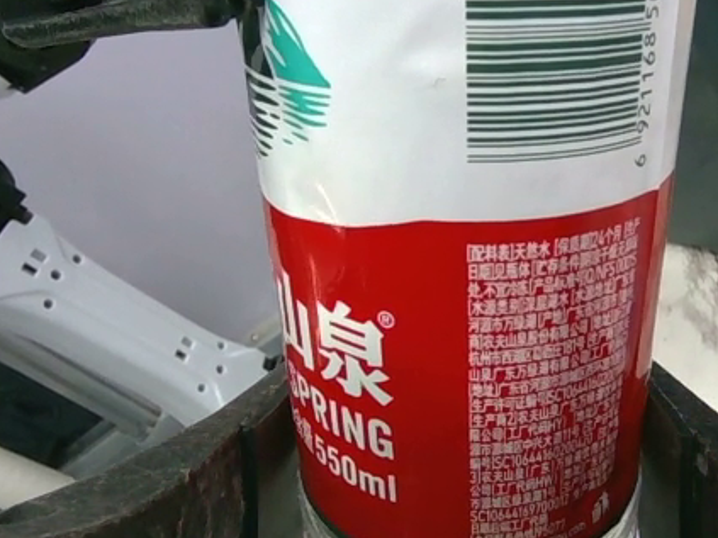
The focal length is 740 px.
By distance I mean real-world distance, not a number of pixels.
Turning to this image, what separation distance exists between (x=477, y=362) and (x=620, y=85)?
3.6 cm

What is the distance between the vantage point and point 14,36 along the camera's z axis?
0.446 feet

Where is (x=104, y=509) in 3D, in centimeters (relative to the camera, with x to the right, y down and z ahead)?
(-2.5, 2.4, 7.9)

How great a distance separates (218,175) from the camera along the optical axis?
797 millimetres

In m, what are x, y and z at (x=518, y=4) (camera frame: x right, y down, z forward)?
(0.016, -0.026, 0.071)

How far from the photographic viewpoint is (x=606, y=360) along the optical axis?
0.092 m

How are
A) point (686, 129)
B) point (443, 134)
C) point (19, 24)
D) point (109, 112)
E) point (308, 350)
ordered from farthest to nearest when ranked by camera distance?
point (109, 112) → point (686, 129) → point (19, 24) → point (308, 350) → point (443, 134)

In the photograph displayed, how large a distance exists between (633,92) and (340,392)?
2.03 inches

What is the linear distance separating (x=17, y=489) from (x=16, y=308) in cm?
47.4

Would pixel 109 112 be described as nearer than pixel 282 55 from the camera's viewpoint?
No

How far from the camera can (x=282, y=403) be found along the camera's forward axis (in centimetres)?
12.1

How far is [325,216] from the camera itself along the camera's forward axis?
0.282 feet

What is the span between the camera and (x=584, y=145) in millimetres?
78

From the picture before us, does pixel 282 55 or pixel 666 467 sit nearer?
pixel 282 55

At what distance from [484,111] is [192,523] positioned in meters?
0.056

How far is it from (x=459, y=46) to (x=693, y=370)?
49.3cm

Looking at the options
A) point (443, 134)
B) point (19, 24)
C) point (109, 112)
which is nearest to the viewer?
point (443, 134)

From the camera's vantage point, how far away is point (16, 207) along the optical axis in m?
0.484

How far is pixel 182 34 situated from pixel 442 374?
687 mm

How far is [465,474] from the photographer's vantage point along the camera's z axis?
0.094 meters

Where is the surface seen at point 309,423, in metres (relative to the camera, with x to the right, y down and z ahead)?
(-0.006, 0.022, 0.106)

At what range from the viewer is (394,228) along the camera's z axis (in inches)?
3.24

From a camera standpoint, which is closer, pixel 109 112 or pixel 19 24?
pixel 19 24
